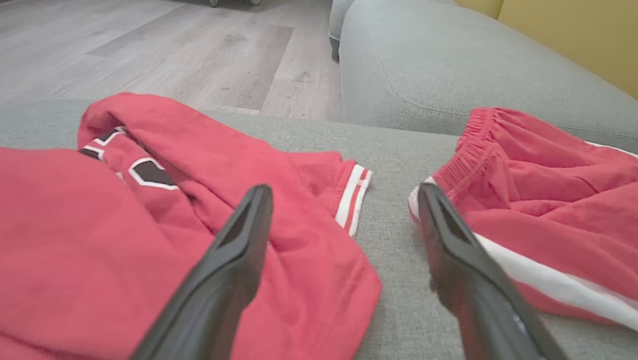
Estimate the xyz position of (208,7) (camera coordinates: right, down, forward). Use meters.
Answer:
(-0.703, -1.099, 2.359)

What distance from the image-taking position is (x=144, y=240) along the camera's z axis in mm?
162

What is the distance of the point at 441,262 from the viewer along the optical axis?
0.270ft

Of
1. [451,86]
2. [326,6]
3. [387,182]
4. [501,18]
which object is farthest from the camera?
[326,6]

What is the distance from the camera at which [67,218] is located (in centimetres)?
17.4

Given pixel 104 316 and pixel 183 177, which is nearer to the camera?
pixel 104 316

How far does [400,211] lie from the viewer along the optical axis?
248 millimetres

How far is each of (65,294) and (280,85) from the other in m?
1.323

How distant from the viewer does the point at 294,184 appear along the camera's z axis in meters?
0.234

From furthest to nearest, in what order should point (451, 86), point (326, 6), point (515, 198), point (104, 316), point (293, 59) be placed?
point (326, 6)
point (293, 59)
point (451, 86)
point (515, 198)
point (104, 316)

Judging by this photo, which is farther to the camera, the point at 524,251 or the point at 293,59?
the point at 293,59

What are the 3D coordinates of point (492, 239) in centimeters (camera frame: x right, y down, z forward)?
(10.1, 3.4, 21.0)

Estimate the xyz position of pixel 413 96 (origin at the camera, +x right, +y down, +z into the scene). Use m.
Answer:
(0.149, -0.131, 0.572)

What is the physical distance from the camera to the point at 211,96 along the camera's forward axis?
1.257 m

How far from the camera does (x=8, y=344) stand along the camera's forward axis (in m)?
0.144

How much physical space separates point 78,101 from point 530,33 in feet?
4.330

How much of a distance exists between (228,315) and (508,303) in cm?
5.4

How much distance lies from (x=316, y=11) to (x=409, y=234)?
2.731m

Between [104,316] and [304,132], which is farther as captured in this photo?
[304,132]

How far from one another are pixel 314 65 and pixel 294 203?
60.19 inches

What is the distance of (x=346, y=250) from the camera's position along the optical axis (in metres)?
0.194

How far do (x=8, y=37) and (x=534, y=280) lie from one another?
1.990 meters

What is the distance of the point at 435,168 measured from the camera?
1.004 ft
